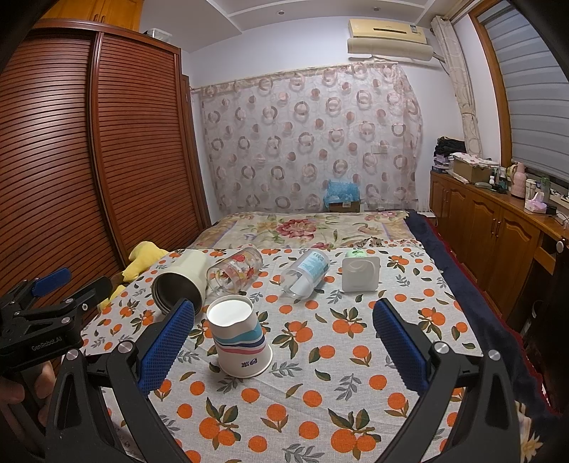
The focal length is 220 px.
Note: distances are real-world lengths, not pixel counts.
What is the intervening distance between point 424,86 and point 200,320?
2559 millimetres

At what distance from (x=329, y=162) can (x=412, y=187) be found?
2.969 feet

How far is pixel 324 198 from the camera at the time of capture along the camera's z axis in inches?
84.15

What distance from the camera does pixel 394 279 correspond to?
0.357 metres

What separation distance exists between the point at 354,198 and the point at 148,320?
1980 millimetres

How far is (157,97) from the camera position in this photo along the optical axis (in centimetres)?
93.1

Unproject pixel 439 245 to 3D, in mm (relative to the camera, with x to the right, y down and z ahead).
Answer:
(807, 26, 925)

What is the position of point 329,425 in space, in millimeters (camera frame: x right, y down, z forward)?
(45, 183, 155)

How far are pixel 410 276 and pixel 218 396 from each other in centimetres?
36.8

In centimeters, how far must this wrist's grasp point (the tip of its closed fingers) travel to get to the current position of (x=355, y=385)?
16.1

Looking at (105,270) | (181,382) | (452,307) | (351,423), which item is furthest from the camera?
(105,270)

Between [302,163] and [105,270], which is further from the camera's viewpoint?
[302,163]

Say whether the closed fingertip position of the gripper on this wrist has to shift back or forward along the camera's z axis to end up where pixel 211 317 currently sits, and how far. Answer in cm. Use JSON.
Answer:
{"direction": "forward", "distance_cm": 8.0}

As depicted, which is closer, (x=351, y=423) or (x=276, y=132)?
(x=351, y=423)

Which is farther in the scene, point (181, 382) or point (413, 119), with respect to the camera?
point (413, 119)

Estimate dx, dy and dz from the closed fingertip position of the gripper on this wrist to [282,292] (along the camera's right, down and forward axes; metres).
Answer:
(-0.002, 0.053, 0.245)

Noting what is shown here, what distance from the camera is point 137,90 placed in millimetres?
769

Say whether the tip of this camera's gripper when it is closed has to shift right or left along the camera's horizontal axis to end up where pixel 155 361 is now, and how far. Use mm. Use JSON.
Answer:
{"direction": "left", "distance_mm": 51}

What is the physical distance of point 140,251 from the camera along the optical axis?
677 mm

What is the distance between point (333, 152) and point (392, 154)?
59.8cm

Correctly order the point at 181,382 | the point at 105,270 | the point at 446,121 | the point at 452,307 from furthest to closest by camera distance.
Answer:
the point at 446,121 → the point at 105,270 → the point at 452,307 → the point at 181,382

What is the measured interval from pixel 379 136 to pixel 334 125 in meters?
0.458

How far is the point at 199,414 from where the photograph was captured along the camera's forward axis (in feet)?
0.565

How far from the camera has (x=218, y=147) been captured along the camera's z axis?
217.4 centimetres

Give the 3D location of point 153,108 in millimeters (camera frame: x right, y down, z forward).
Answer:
(-751, -765, 930)

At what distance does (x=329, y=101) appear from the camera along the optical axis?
70.16 inches

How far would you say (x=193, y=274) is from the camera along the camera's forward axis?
0.323 m
